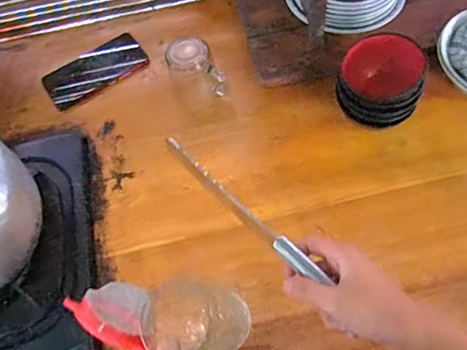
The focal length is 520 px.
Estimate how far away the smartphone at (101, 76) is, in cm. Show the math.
Edge pixels: (49, 97), (141, 46)
Real size parallel to the image plane ≈ 16.7 cm
Size in pixels = √((141 − 49)² + (97 − 46)²) = 105 px
Depth = focal length × real size / size in pixels = 520 × 16.7 / 105 = 82.7 cm
